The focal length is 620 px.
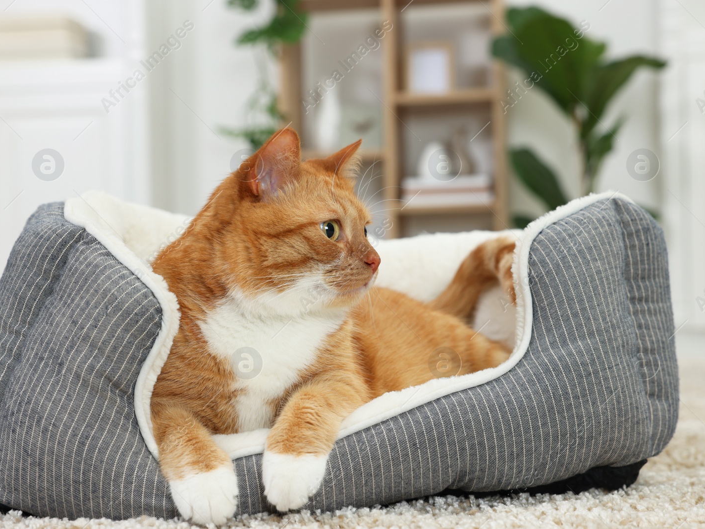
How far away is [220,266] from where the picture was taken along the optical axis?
37.2 inches

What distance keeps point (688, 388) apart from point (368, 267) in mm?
1598

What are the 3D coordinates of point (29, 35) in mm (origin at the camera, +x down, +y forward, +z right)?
(-1129, 3049, -1597)

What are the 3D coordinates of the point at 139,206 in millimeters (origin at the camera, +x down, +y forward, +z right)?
(-129, 1379, -474)

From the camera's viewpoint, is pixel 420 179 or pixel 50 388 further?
pixel 420 179

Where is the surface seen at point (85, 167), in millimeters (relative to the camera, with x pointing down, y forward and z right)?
(-474, 3017, -1302)

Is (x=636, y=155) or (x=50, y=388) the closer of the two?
(x=50, y=388)

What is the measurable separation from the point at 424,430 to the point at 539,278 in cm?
32

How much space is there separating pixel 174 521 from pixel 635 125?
3191 millimetres

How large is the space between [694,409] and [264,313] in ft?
4.55

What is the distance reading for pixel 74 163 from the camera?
9.85ft

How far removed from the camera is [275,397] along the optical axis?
99 centimetres

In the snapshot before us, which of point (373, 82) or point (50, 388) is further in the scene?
point (373, 82)

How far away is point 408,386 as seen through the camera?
1.16 meters

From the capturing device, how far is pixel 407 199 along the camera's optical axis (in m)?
3.06

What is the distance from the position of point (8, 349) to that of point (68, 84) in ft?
7.99

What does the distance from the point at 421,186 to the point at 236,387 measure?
2.25 meters

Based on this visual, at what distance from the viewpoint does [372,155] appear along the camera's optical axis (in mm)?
3122

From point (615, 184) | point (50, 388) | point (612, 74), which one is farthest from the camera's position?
point (615, 184)

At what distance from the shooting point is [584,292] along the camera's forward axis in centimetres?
102

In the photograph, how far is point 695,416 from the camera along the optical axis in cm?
166

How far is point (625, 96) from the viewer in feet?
10.8

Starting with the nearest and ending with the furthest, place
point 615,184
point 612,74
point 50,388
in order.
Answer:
point 50,388 → point 612,74 → point 615,184
